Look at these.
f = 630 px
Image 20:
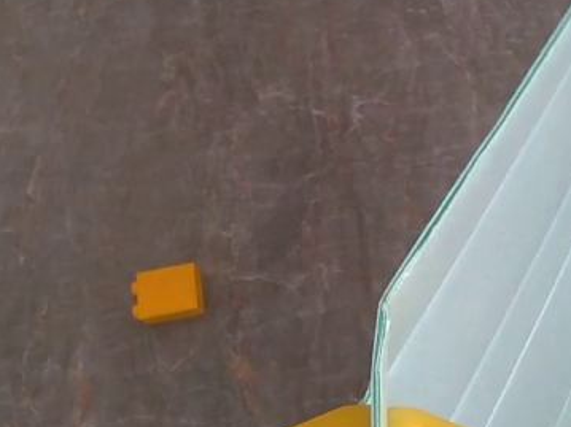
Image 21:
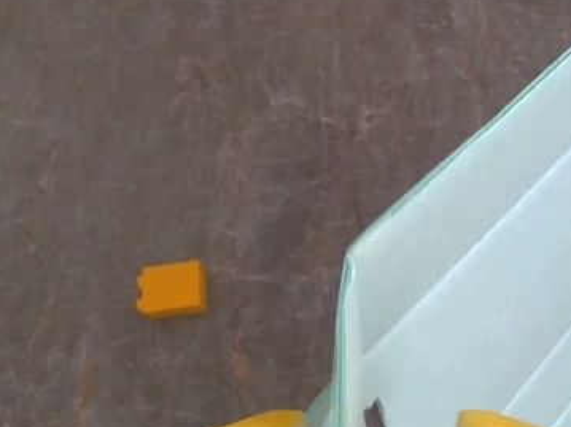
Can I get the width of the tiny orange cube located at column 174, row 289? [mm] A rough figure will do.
It's about 46 millimeters across.

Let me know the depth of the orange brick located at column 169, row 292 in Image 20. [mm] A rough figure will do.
The orange brick located at column 169, row 292 in Image 20 sits about 404 millimeters away.

